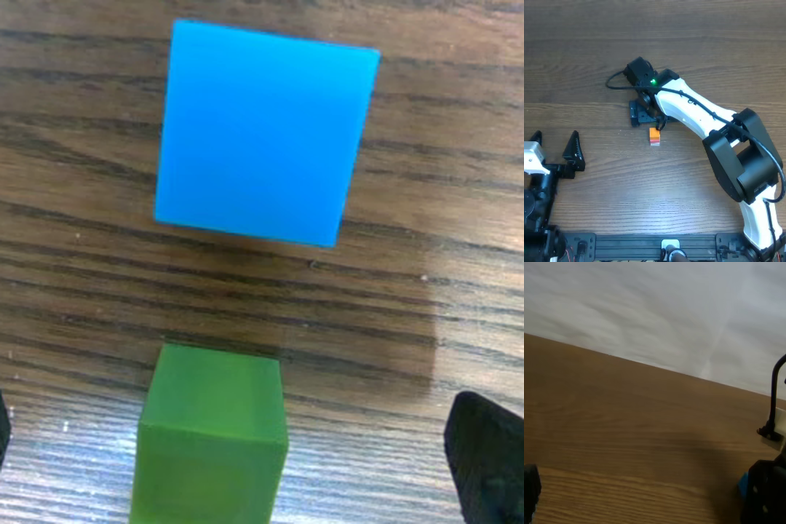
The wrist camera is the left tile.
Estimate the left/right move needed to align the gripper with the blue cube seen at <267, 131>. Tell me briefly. 6 mm right, more or less.
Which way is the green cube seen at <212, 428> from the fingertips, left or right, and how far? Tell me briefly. Probably 2 mm left.
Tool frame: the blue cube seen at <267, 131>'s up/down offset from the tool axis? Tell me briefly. It's 60 mm up.
